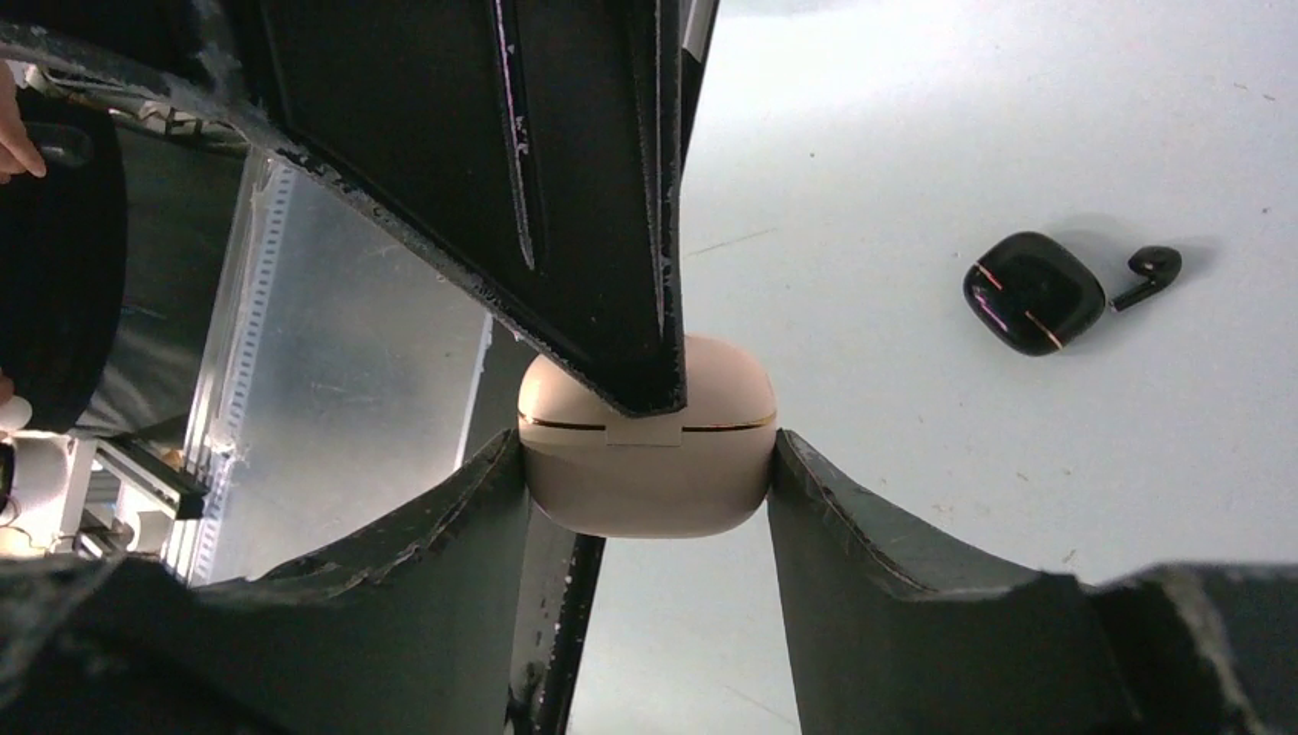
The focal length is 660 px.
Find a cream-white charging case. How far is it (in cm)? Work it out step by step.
Pixel: (660, 475)
Opposite edges: (525, 460), (775, 424)
Size in pixels = √((775 - 525)² + (460 - 424)²) = 253 px
Real size ≈ 5.1 cm
Distance from the camera = focal length × real size / size in pixels = 660 × 5.1 / 253 = 13.3 cm
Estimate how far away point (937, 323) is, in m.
0.326
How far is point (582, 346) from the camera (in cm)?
11.3
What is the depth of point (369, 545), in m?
0.083
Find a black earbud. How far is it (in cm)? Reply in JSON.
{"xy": [1156, 261], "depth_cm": 27.4}
